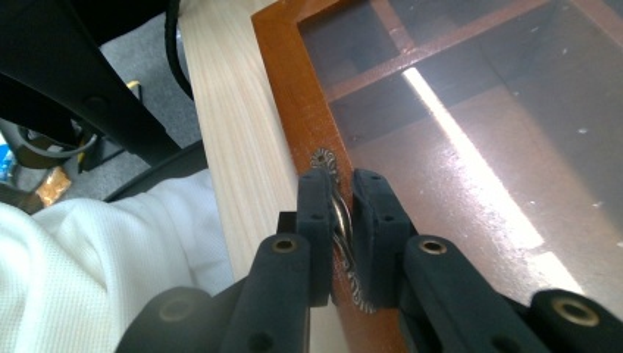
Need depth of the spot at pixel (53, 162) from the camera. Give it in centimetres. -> About 126.1 centimetres
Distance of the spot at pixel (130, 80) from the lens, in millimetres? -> About 1425 millimetres
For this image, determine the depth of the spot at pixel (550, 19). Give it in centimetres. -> About 18.5 centimetres
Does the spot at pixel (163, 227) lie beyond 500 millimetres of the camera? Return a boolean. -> False
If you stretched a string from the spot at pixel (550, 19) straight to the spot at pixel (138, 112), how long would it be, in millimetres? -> About 421 millimetres
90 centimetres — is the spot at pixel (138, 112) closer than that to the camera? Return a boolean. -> True
